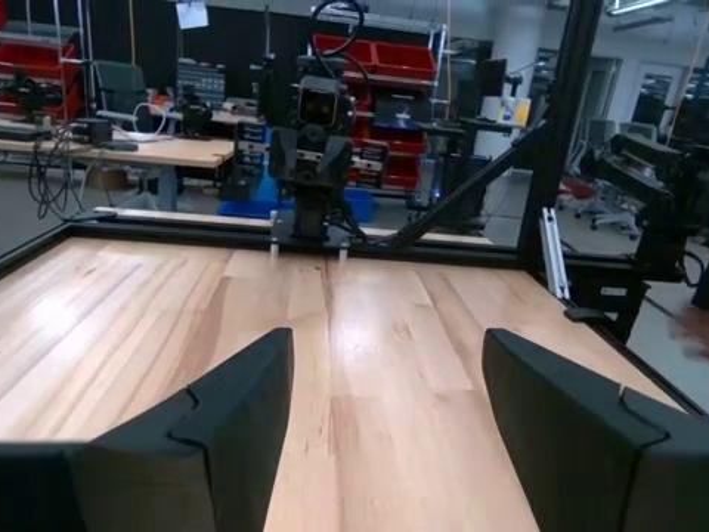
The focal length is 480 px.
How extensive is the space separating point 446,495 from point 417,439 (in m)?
0.057

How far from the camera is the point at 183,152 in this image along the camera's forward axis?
84.35 inches

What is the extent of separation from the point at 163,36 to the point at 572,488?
5197 millimetres

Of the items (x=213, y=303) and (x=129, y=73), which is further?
(x=129, y=73)

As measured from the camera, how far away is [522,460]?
89 mm

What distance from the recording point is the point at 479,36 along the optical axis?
4752mm

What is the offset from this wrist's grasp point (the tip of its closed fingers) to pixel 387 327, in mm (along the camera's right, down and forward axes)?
(29, 50, 439)

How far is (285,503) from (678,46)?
5974 mm

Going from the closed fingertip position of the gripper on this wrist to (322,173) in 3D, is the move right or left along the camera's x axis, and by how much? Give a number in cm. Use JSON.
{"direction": "left", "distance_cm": 4.5}

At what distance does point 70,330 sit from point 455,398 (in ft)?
1.227

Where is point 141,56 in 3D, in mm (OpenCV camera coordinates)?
(-1995, -1953, 4424)

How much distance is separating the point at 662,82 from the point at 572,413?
19.629 ft

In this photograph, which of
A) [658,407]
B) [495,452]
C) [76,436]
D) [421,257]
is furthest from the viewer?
[421,257]

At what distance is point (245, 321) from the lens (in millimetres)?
523

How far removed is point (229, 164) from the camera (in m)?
2.423

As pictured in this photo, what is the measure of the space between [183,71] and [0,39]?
4.751 feet

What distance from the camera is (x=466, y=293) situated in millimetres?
680

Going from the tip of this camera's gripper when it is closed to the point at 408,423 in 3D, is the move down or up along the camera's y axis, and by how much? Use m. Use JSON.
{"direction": "down", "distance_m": 0.107}

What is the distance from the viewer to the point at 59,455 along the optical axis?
1.40 inches

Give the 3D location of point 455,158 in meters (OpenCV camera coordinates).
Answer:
(0.904, -0.958, 4.299)

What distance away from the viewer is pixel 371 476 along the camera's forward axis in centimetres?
32.7

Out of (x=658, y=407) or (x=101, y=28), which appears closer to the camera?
(x=658, y=407)

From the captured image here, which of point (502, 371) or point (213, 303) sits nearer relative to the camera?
point (502, 371)

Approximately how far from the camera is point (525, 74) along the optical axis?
4.702 metres

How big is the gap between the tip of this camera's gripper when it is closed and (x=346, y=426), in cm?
28.4

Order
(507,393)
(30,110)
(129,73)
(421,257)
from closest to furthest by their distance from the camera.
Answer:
(507,393)
(421,257)
(30,110)
(129,73)

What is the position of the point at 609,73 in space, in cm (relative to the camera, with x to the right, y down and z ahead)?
(263.4, -199.3, 495.2)
